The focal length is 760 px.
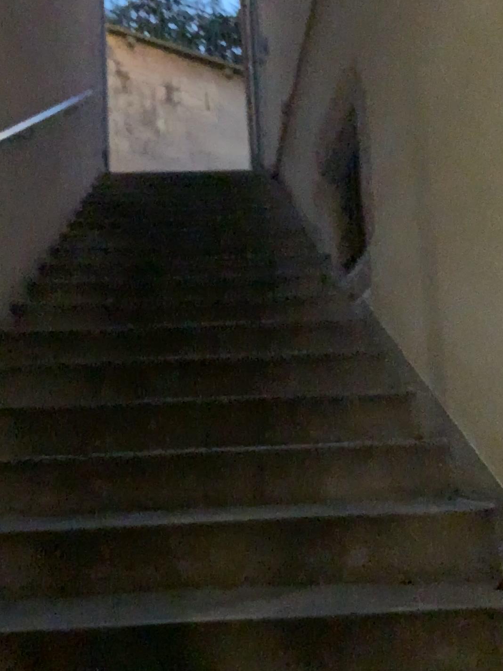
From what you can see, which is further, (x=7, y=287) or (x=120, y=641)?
(x=7, y=287)

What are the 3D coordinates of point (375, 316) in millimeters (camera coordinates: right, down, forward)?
(512, -80, 3157)

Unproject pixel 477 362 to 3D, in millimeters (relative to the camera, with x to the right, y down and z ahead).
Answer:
(597, 71, 2017)

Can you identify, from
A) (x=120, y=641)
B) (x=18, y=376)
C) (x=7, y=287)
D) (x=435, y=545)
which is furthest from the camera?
(x=7, y=287)

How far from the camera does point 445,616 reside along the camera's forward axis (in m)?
1.61

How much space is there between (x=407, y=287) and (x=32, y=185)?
229 cm

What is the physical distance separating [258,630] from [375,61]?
2.19 m

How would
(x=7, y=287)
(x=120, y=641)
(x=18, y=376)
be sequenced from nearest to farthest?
(x=120, y=641), (x=18, y=376), (x=7, y=287)

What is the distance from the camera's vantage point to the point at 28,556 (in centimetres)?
193

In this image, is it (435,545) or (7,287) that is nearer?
(435,545)

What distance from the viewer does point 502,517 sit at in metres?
1.93

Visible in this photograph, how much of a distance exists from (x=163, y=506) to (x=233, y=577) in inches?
14.1

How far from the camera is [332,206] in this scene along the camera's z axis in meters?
4.32

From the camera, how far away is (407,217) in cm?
265

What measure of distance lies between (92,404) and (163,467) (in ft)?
1.60

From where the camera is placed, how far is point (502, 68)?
179 centimetres

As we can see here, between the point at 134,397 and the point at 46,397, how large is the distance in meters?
0.32

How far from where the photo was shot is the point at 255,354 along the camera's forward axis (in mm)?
3141

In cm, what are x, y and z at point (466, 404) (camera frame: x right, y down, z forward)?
(58, 19, 206)

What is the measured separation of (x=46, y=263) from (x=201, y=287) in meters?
1.01

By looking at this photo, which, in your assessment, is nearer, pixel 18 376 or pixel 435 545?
pixel 435 545

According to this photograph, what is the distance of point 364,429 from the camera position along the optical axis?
8.35 feet

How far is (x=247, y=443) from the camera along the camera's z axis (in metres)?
2.47
